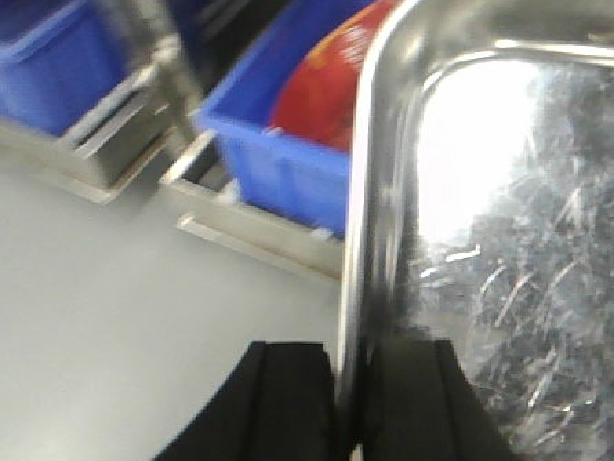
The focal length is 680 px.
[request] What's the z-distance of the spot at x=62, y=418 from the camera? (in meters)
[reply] That's 1.077 m.
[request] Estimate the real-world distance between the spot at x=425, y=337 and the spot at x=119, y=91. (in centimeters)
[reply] About 94.4 cm, straight-line.
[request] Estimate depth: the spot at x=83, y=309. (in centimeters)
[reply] I'd estimate 108.6 cm.
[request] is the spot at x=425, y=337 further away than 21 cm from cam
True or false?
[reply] false
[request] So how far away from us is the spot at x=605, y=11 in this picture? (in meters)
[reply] About 0.135 m from the camera.
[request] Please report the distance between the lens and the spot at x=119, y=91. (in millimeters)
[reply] The camera is 1013 mm from the spot at x=119, y=91.
